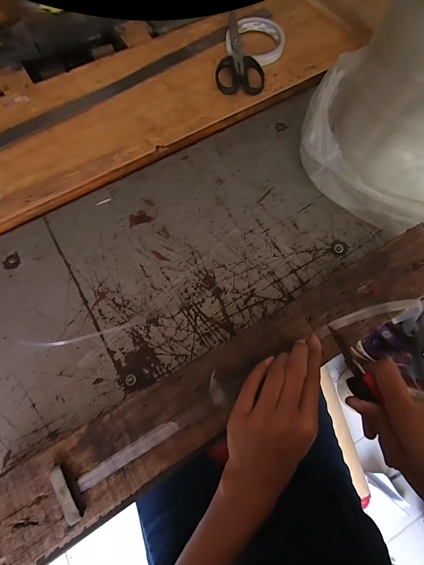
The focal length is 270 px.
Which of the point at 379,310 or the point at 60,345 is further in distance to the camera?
the point at 60,345

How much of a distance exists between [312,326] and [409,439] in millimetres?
111

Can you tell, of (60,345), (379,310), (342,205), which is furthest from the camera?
(342,205)

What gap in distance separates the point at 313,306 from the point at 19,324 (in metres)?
0.333

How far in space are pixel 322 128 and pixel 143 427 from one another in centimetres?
38.4

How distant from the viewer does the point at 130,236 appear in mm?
348

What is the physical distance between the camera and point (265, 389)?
0.221 meters

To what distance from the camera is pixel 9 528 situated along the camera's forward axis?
212mm

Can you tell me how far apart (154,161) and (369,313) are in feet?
1.129

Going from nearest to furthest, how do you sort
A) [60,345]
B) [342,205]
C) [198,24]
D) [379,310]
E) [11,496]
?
1. [11,496]
2. [379,310]
3. [60,345]
4. [342,205]
5. [198,24]

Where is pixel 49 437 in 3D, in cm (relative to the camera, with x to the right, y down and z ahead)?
(-16.9, 16.0, 27.5)

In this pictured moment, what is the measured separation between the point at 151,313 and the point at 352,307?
22.2 cm

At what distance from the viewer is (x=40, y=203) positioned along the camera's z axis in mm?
351

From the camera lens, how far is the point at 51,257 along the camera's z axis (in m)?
0.339

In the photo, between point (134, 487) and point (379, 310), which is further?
point (379, 310)

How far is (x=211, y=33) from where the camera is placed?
0.458 m

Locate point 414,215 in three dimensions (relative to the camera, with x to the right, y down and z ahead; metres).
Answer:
(0.252, -0.084, 0.331)

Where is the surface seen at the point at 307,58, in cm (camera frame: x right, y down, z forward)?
(15.8, -37.1, 44.0)

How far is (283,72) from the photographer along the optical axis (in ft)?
1.411

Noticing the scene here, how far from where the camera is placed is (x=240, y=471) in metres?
0.232

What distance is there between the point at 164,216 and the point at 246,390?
24.2 centimetres

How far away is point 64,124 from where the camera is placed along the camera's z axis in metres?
0.393

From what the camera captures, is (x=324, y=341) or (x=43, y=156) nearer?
(x=324, y=341)
